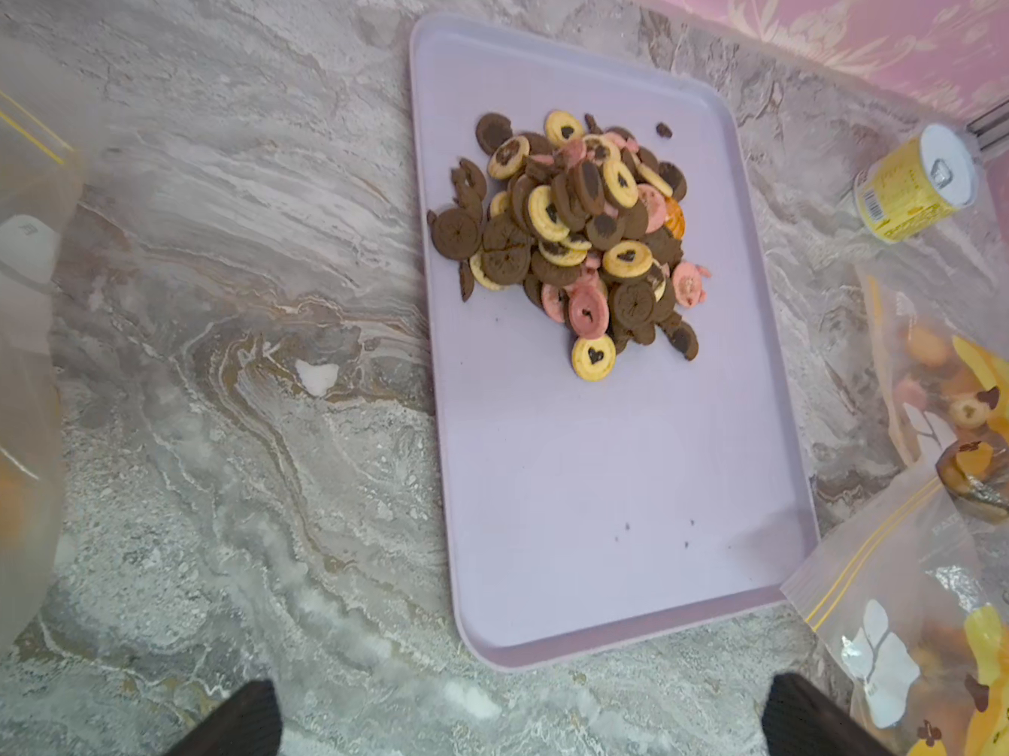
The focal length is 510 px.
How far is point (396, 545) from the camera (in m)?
0.266
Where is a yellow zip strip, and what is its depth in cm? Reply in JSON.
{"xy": [924, 492], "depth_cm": 37.2}
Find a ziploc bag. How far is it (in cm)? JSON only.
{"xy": [884, 589], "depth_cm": 34.0}
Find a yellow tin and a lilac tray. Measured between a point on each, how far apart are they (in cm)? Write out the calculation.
Yellow tin: pixel (919, 185), depth ≈ 43.5 cm
Lilac tray: pixel (628, 499), depth ≈ 32.2 cm
Difference across the image ≈ 36.1 cm
Depth difference = 43.5 - 32.2 = 11.3 cm
Straight-line distance = √(difference across the image² + depth difference²) = √(36.1² + 11.3²) = 37.8 cm
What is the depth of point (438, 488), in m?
0.281
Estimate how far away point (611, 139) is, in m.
0.364
